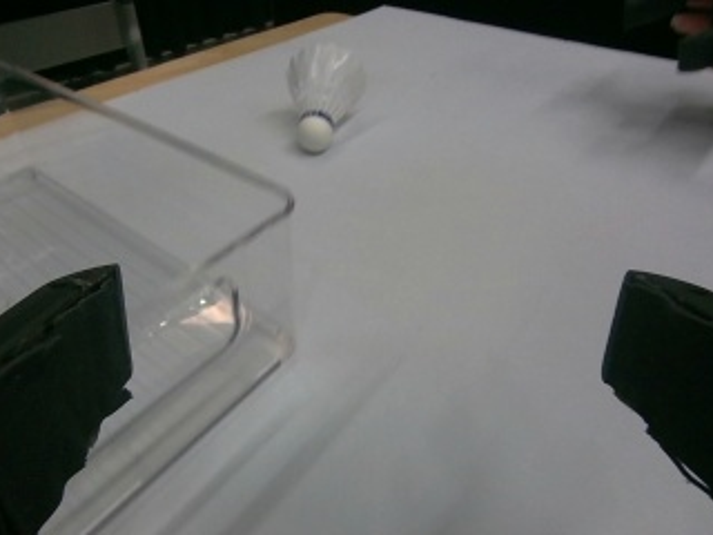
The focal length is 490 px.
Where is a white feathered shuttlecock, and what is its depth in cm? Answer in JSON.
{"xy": [326, 70], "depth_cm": 36.1}
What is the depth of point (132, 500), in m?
0.168
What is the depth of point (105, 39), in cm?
155.8
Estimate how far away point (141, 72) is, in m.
0.528
